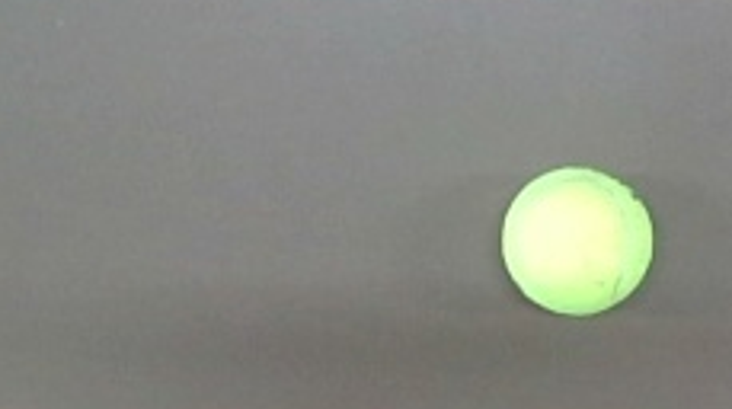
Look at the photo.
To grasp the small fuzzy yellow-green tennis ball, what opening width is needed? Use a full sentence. The estimated width of the small fuzzy yellow-green tennis ball is 64 millimeters.
